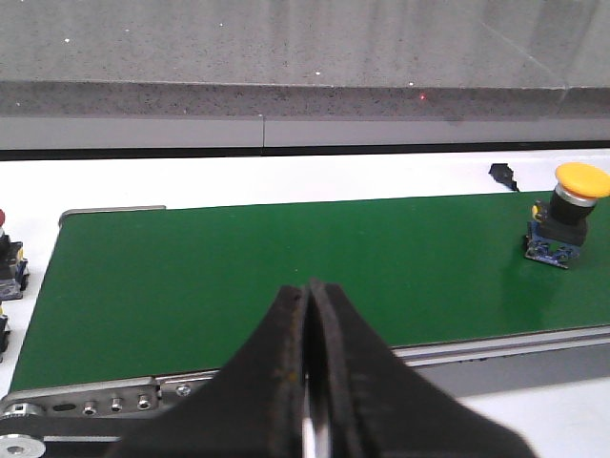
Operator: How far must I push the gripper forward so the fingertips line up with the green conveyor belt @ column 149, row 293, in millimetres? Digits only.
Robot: 183
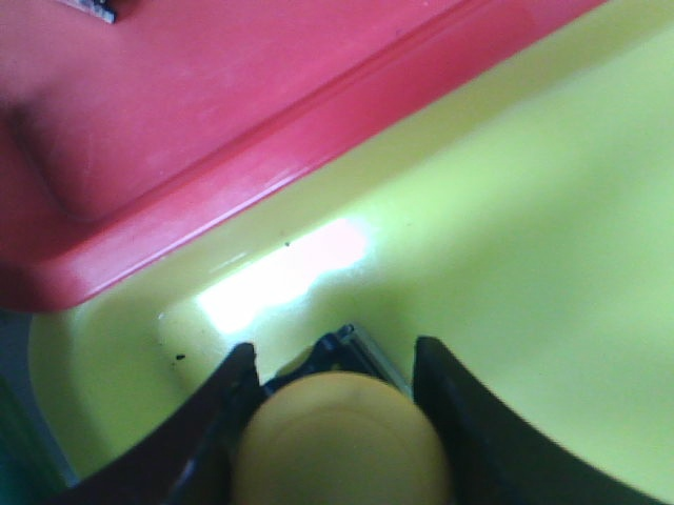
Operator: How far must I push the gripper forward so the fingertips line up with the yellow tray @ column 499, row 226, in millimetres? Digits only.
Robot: 55
